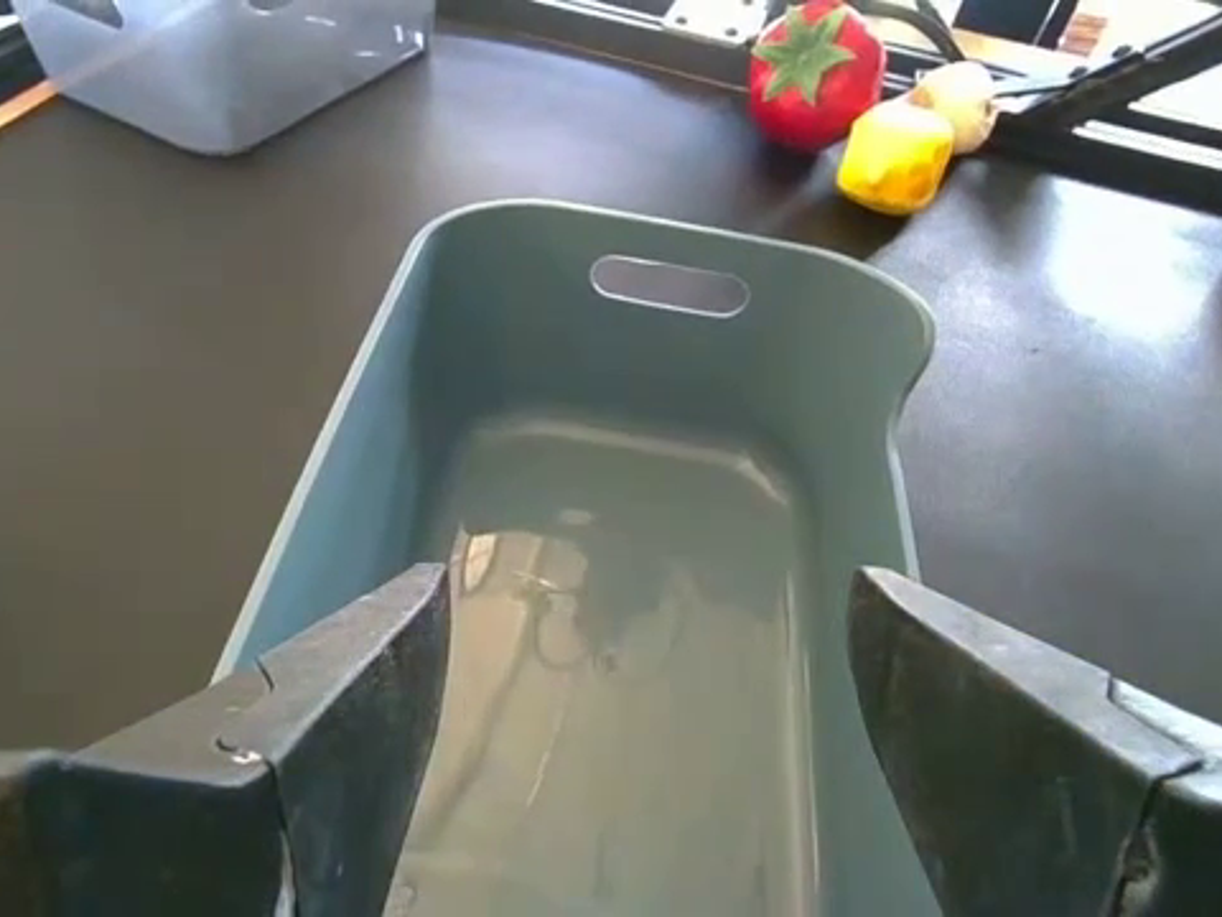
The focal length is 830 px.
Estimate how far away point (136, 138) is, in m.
0.38
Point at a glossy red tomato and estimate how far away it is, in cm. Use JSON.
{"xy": [815, 75], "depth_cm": 39.4}
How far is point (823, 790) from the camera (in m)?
0.21
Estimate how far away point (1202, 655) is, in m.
0.25
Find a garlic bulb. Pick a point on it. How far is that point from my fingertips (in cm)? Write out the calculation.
Where the fingertips would meet: pixel (631, 612), depth ≈ 11.0 cm
Garlic bulb: pixel (950, 90), depth ≈ 41.4 cm
Forward = object depth − fingertip depth = 41.4 − 11.0 = 30.4 cm
Right of the fingertips ≈ 19.1 cm
Down from the fingertips ≈ -21.0 cm
Distance = √(forward² + right² + down²) = √(30.4² + 19.1² + (-21.0)²) = 41.6 cm
